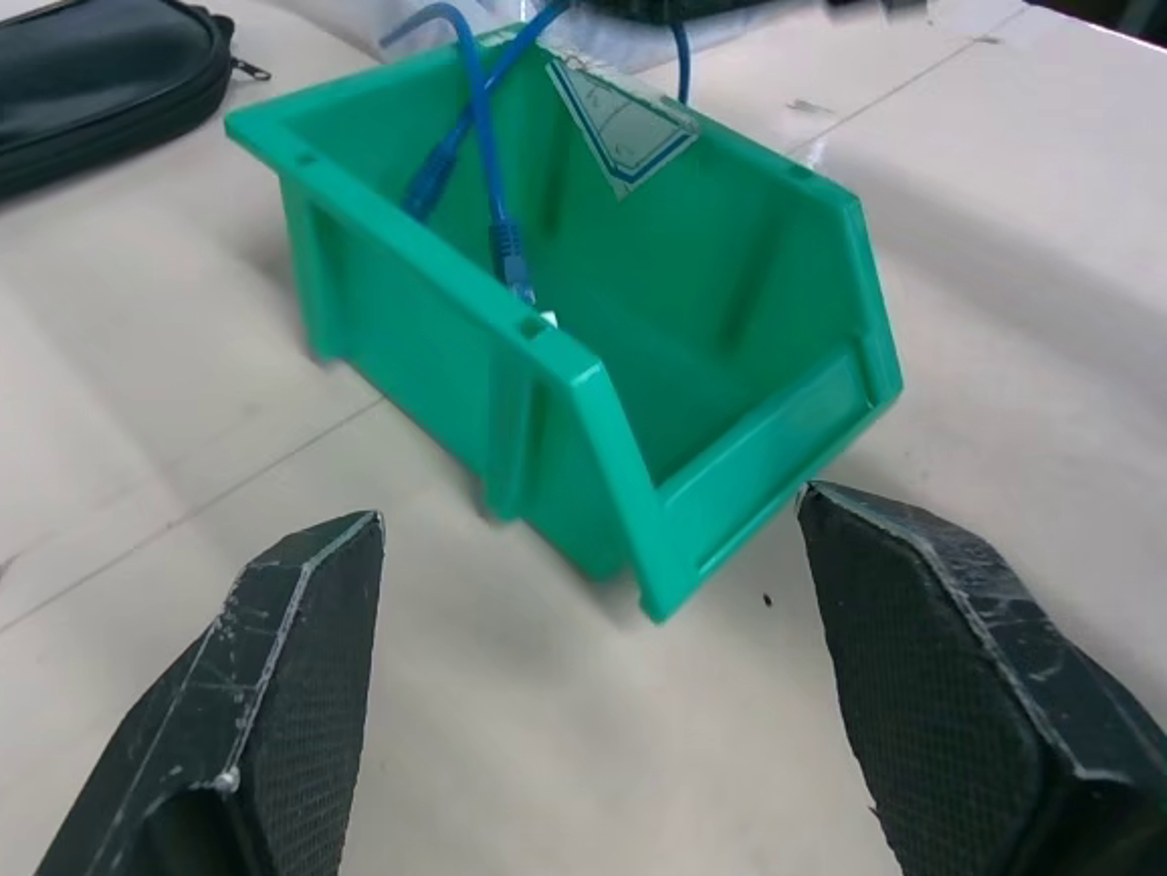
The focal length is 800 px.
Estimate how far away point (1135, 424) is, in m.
0.281
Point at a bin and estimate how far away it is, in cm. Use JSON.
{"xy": [582, 384], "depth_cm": 16.5}
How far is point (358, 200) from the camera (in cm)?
20.5
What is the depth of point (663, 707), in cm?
20.2
